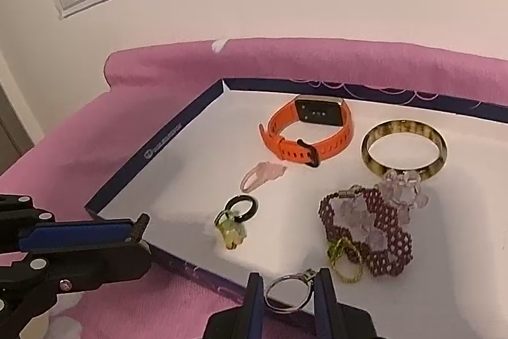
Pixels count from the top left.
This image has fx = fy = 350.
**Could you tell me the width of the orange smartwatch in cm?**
I'd put it at 6.8 cm.

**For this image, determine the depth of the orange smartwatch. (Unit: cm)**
It's roughly 27.6 cm from the lens.

